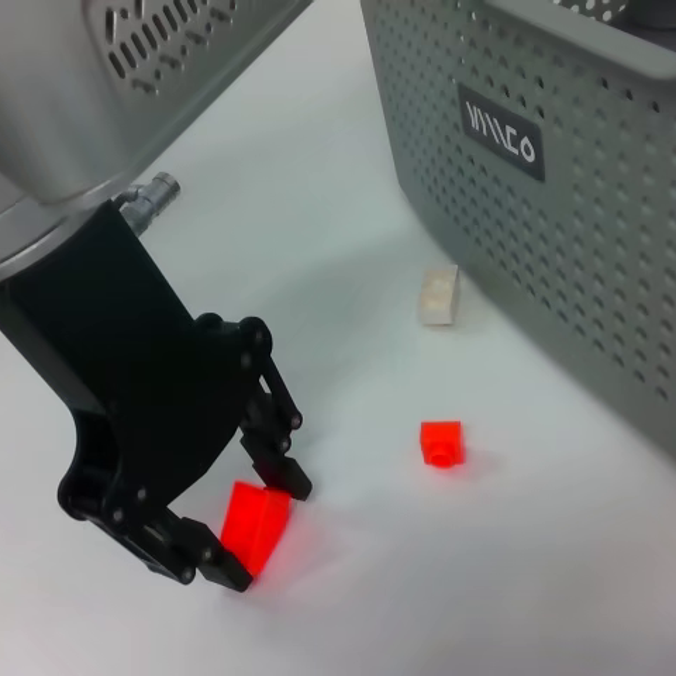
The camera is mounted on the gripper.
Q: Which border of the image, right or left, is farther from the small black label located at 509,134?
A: Left
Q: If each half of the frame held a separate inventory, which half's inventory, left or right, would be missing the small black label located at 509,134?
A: Left
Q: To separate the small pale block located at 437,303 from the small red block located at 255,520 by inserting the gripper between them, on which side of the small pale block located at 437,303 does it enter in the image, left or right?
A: Left
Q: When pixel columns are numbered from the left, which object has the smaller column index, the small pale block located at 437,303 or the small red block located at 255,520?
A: The small red block
